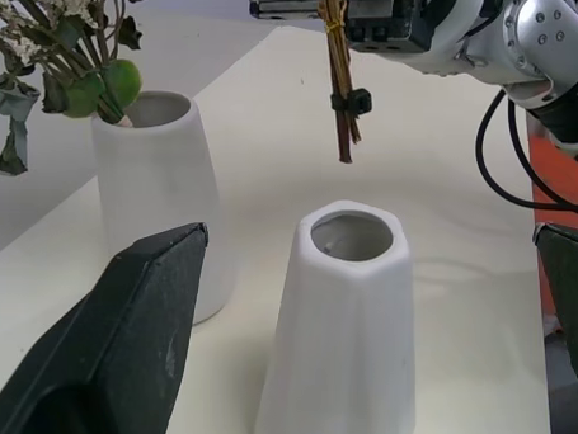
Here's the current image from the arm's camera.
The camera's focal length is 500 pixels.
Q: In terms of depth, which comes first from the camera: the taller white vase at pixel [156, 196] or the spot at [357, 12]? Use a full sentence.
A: Of the taller white vase at pixel [156, 196] and the spot at [357, 12], the shallower in depth is the spot at [357, 12].
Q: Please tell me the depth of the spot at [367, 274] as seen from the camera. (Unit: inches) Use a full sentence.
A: From where the picture was taken, the spot at [367, 274] is about 6.6 in away.
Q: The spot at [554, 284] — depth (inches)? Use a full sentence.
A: Relative to the camera, the spot at [554, 284] sits at a depth of 3.6 in.
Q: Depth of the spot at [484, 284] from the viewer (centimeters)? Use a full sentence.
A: The distance between the lens and the spot at [484, 284] is 35.0 cm.
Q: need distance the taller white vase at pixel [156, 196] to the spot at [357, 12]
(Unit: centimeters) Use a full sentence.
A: The real-world distance between the taller white vase at pixel [156, 196] and the spot at [357, 12] is approximately 14.2 cm.
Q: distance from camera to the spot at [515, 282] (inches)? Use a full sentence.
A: The spot at [515, 282] has a depth from the camera of 13.7 in.
